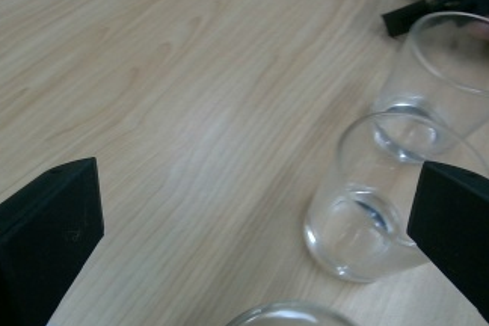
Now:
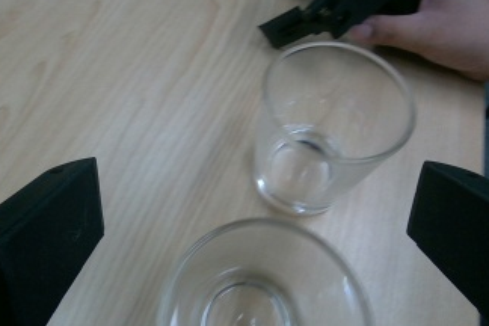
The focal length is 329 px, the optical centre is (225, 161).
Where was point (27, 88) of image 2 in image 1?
[186, 33]
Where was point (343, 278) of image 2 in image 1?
hidden
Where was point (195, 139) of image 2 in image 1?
[319, 91]
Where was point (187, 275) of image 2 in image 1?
[307, 186]
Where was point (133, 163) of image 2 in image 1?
[267, 99]
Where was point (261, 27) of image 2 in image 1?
[384, 16]
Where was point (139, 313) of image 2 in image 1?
[266, 204]
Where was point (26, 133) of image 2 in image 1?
[184, 64]
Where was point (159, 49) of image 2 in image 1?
[292, 21]
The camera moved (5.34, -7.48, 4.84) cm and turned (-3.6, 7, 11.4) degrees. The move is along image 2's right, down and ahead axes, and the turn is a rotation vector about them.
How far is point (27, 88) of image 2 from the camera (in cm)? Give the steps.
Same point in image 1: (186, 33)
Lens distortion: small
Without the rotation = (186, 33) rotated by (3.6, -7, -11.4) degrees = (115, 20)
Disparity in x = 115 - 27 = 88 px
Pixels from centre = 115 - 225 = -110 px
Depth = (focal length · move right - pixels from centre · move ahead) / disparity = (329 · 5.34 - (-110) · 4.84) / 88 = (1756.86 - (-532.4)) / 88 = 2289.26 / 88 = 26.0 cm
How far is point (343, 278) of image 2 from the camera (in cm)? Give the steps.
Same point in image 1: hidden, so can't triangulate
Depth by eye ≈ 19.7 cm
